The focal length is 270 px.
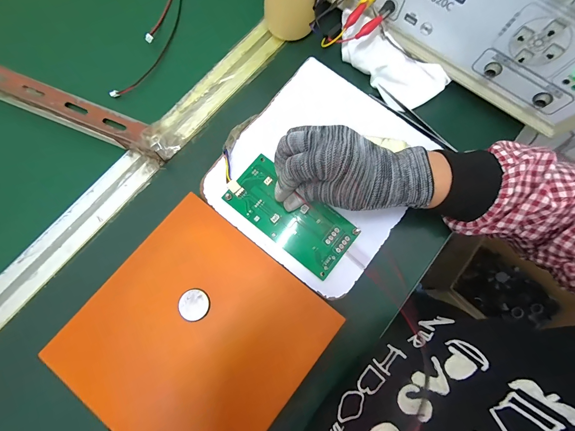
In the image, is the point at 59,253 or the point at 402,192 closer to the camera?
the point at 402,192

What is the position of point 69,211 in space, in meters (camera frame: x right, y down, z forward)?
(-0.237, -0.004, 0.299)

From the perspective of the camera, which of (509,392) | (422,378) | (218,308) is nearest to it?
(509,392)

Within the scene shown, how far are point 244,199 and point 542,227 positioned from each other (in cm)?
28.9

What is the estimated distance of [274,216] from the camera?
0.28 metres

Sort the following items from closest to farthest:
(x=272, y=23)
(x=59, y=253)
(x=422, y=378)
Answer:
1. (x=422, y=378)
2. (x=59, y=253)
3. (x=272, y=23)

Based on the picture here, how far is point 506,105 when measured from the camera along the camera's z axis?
0.31 m

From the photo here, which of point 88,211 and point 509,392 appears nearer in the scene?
point 509,392

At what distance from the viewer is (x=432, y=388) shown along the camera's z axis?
0.19 meters

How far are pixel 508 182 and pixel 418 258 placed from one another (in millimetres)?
110

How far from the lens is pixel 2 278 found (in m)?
0.28

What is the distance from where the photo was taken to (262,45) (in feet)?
1.15

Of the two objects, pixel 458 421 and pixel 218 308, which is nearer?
pixel 458 421

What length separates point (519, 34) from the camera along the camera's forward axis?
0.26 m

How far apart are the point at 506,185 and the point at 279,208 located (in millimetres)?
207

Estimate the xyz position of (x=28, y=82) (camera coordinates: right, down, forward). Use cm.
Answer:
(-31.2, -16.0, 33.0)

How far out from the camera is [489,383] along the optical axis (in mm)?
176

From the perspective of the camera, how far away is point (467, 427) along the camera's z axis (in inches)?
6.45

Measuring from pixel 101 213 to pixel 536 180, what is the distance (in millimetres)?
435

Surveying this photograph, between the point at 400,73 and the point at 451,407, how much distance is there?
13.11 inches

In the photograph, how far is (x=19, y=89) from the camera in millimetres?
325

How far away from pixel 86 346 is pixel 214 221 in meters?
0.15

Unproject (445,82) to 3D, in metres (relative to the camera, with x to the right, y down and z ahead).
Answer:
(0.188, -0.158, 0.325)
